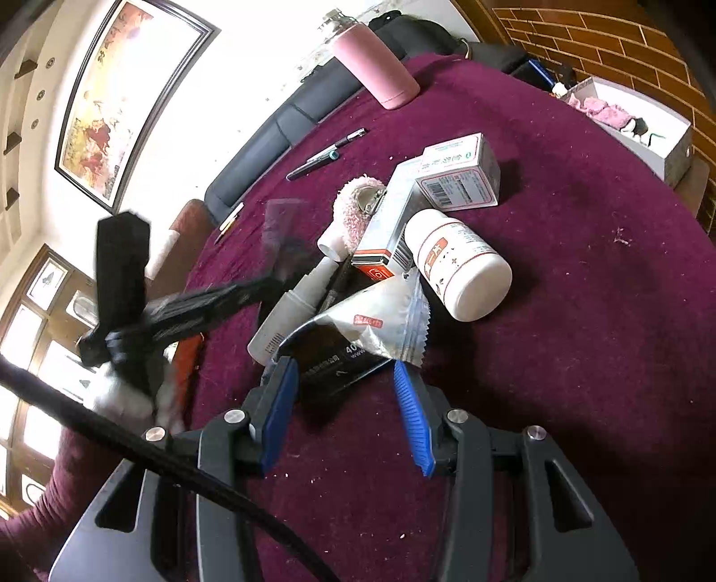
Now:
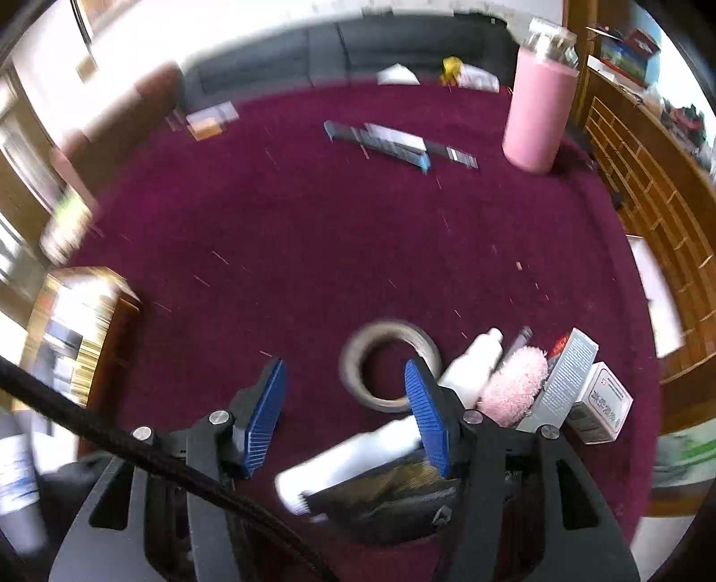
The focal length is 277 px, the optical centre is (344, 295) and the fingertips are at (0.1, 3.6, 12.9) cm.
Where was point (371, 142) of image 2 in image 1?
[307, 166]
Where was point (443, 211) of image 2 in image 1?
[344, 172]
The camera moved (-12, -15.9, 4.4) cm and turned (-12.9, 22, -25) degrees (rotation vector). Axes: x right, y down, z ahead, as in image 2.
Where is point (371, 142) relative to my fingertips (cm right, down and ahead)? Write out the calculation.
Same point in image 1: (307, 166)
Lens distortion: large, but it has little effect on this depth
With the camera's turn undone = (307, 166) rotated by (12.9, -22, 25) degrees = (269, 31)
Disparity in y = 31 − 142 = -111 px
Pixels from centre = 31 − 295 = -264 px
Depth = (focal length × move down − pixels from centre × move ahead) ÷ disparity = (277 × (-15.9) − (-264) × 4.4) ÷ (-111) = (-4404.3 − (-1161.6)) ÷ (-111) = -3242.7 ÷ (-111) = 29.2 cm
Right of the camera ≈ 3.3 cm
Down from the camera ≈ -18.1 cm
Offset = (right, down, depth) − fingertips = (3.3, -18.1, 29.2) − (0.1, 3.6, 12.9) = (3.2, -21.7, 16.3) cm
Is that point where the fingertips would close? no
